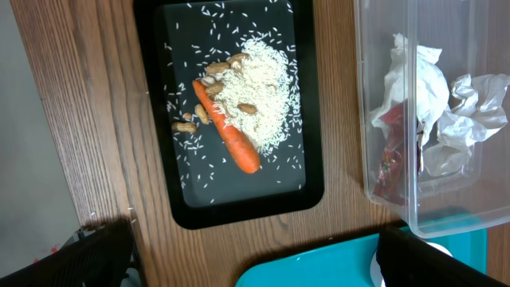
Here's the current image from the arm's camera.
[INFO] the carrot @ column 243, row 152 left/right of gripper: Left.
[INFO] distance, fingertips to the black tray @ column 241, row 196: 253 mm.
